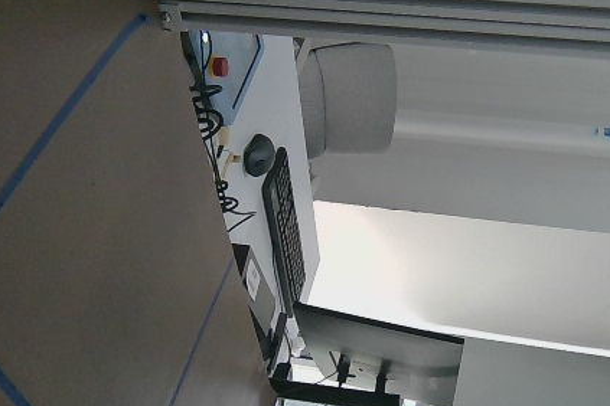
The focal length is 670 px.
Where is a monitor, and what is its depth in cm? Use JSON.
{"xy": [381, 357], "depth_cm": 133.0}
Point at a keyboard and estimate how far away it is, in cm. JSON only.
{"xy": [277, 187], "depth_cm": 143.8}
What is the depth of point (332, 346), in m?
1.344
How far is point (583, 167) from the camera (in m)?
2.598
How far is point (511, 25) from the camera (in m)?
0.591
